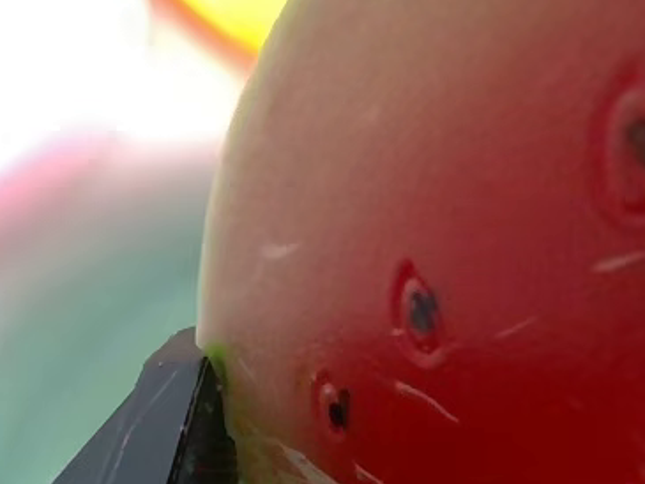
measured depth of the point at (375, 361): 7 cm.
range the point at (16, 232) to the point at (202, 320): 9 cm.
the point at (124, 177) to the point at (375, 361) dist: 12 cm.
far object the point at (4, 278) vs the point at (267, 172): The point at (4, 278).
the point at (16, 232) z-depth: 16 cm.
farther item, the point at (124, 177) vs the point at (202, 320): The point at (124, 177).
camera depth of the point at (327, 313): 7 cm.
